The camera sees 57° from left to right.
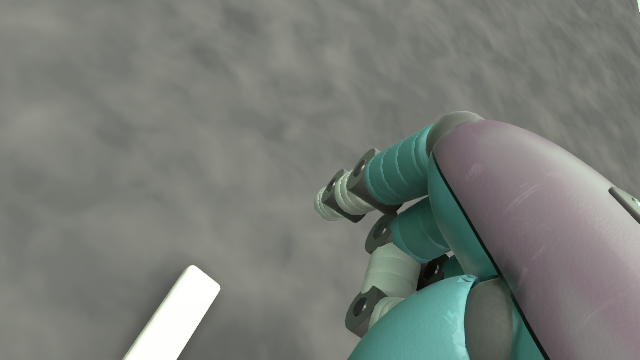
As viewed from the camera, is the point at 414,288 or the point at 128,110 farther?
the point at 128,110

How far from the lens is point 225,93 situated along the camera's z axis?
0.397 metres

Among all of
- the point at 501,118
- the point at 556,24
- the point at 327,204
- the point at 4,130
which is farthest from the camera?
the point at 556,24

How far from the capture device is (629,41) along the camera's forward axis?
2.993 feet

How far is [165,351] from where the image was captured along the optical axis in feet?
0.964

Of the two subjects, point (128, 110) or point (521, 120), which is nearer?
point (128, 110)

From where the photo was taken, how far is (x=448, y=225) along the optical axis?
11.8 centimetres

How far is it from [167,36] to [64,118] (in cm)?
9.7

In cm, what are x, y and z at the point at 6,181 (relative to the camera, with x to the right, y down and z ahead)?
(-15.5, 0.1, 29.2)

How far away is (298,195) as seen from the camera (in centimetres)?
39.8

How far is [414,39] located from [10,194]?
388 millimetres

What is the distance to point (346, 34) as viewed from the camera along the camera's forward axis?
501 millimetres

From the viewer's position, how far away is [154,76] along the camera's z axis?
1.211ft

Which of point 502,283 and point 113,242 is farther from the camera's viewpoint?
point 113,242

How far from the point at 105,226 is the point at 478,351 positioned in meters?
0.259

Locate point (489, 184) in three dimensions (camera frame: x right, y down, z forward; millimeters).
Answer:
(32, 1, 111)

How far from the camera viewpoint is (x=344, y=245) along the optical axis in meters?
0.404

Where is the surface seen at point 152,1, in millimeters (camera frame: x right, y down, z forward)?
(-111, -119, 392)

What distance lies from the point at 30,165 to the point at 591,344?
292 mm

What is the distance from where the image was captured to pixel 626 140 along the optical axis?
75.3cm

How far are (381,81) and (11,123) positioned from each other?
29.5 cm

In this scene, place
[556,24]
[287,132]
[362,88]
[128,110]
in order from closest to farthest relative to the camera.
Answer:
[128,110] → [287,132] → [362,88] → [556,24]

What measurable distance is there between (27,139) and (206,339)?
14.1 centimetres
